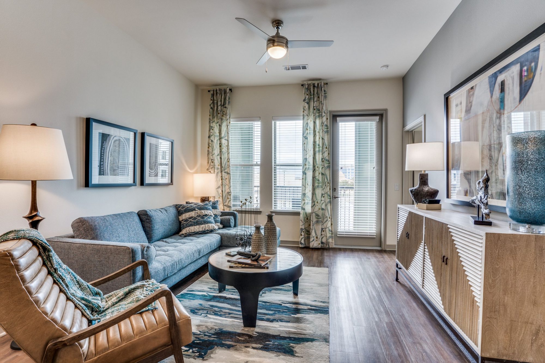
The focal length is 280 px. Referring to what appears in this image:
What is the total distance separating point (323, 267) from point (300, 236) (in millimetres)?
1194

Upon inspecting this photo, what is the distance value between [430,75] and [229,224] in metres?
3.38

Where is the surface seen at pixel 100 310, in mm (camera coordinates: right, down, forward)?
(-976, 731, 1583)

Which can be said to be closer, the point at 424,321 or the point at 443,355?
the point at 443,355

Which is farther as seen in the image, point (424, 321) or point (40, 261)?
point (424, 321)

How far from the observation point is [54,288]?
1403 millimetres

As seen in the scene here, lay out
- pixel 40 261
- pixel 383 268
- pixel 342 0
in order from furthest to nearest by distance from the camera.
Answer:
1. pixel 383 268
2. pixel 342 0
3. pixel 40 261

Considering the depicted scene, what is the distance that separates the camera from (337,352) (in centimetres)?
188

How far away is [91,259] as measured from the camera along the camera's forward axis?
219cm

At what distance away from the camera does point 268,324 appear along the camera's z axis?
2230 millimetres

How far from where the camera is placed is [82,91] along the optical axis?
107 inches

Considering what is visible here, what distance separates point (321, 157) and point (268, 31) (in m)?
2.23

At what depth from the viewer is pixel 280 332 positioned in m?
2.12

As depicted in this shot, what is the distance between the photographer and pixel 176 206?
396cm

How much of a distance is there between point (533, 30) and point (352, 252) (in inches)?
140

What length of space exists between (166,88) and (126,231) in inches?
91.3

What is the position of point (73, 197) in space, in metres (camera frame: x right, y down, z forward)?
(-1.88, 0.15, 2.63)

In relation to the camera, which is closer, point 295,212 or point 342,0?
point 342,0

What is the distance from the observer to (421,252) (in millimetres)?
2574

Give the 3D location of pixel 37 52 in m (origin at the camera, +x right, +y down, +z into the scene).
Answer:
(-1.93, -1.06, 2.29)

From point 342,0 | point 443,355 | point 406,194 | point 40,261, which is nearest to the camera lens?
point 40,261

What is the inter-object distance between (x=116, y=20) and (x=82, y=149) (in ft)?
4.82

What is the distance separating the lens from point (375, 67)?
429 cm
